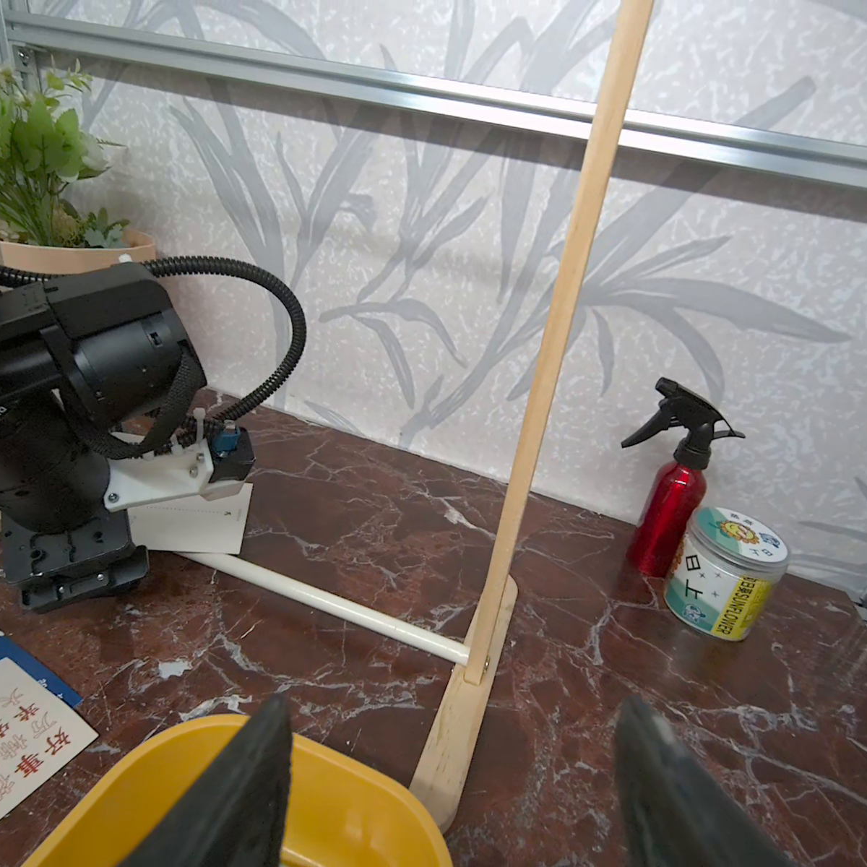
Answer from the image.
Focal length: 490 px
Check whether the yellow tray at x=342, y=796 sits less than 11 inches away from the jaw tips.
Answer:
yes
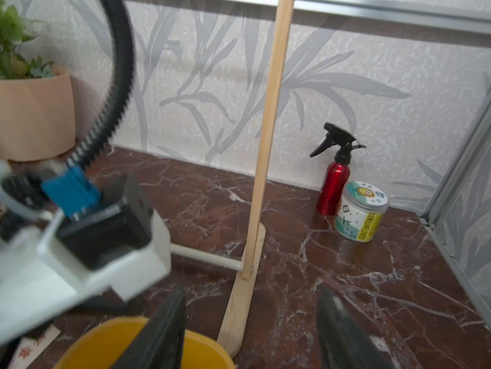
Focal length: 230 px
Check whether the red spray bottle at x=336, y=177 sits less than 9 inches away from the jaw tips.
Answer:
no
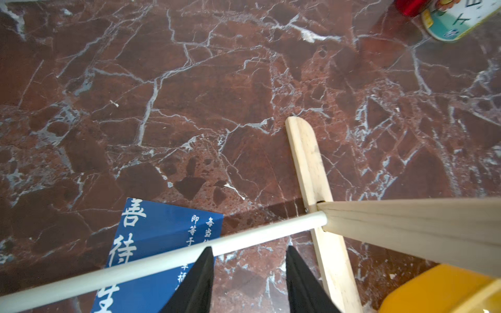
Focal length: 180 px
Check whether the white dowel crossbar at x=162, y=260 sits less than 7 inches away from the jaw tips.
Answer:
yes
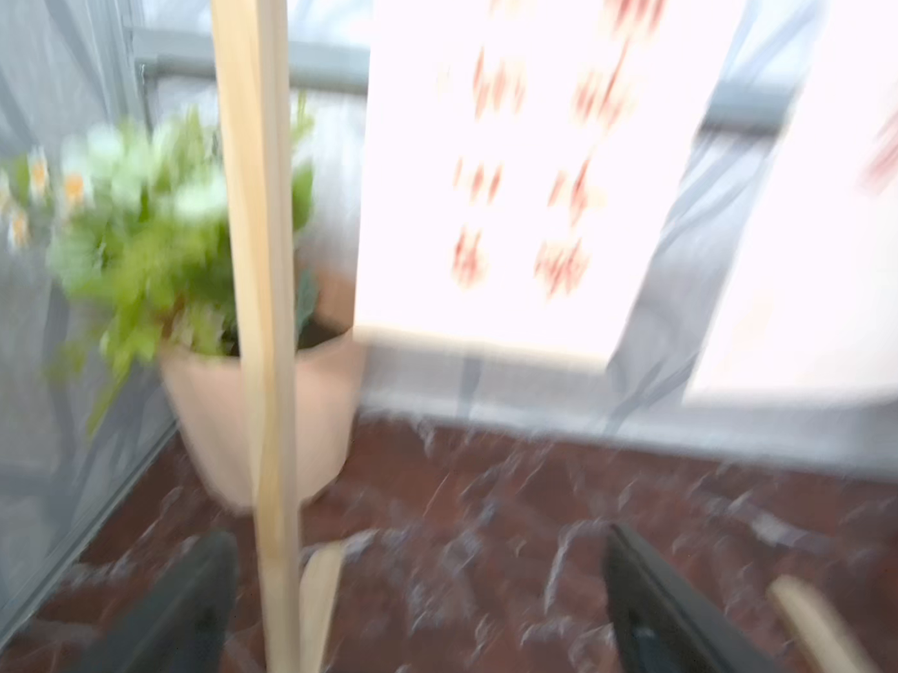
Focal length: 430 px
Check whether the light wooden post at x=258, y=253 sits less than 8.9 inches away from the jaw tips.
Answer:
yes
